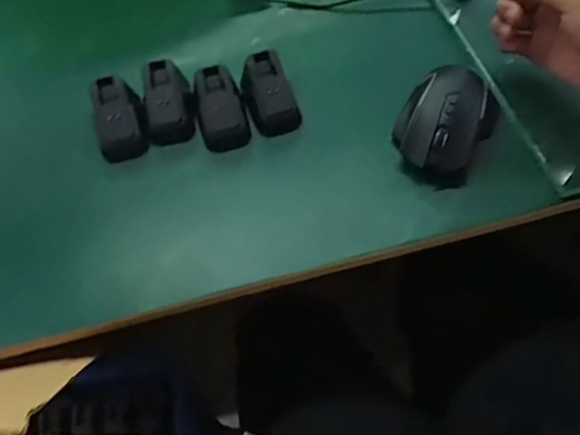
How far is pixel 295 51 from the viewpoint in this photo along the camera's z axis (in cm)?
58.1

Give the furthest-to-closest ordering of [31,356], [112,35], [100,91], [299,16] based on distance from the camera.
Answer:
[112,35] → [299,16] → [100,91] → [31,356]

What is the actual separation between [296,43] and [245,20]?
6.7cm

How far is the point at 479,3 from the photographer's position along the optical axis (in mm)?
512

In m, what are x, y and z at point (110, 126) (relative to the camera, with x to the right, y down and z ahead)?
(-0.154, -0.078, 0.471)

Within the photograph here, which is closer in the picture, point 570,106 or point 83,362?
point 83,362

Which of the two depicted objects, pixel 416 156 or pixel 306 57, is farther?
pixel 306 57

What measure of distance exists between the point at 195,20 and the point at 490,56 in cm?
33.6

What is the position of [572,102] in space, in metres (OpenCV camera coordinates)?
(0.248, -0.101, 0.481)

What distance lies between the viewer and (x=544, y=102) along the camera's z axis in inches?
19.69

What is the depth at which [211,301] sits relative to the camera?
434 millimetres

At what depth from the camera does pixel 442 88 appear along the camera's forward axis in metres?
0.46

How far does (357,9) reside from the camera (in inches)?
22.53

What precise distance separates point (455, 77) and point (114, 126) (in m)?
0.29

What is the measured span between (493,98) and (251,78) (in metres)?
0.22

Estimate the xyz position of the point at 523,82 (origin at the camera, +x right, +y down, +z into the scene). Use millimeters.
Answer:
(210, -121, 493)

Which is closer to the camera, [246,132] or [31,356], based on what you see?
[31,356]

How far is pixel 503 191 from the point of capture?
0.47m

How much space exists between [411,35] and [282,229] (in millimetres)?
244

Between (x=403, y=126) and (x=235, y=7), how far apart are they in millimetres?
264

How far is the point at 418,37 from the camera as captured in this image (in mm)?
563

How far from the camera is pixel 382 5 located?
0.56 m

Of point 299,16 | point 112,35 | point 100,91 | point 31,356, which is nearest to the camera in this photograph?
point 31,356
